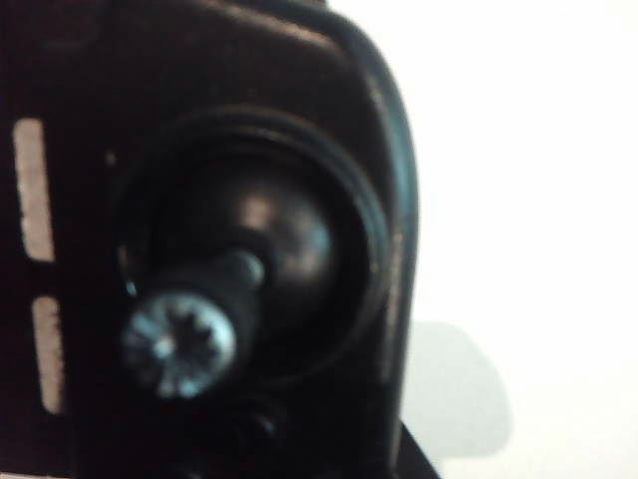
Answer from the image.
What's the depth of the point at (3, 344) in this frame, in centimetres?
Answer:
7.0
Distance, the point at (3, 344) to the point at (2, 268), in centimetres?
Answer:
1.2
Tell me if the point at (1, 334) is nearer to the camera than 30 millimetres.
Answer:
No.
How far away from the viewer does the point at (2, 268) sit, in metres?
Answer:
0.067
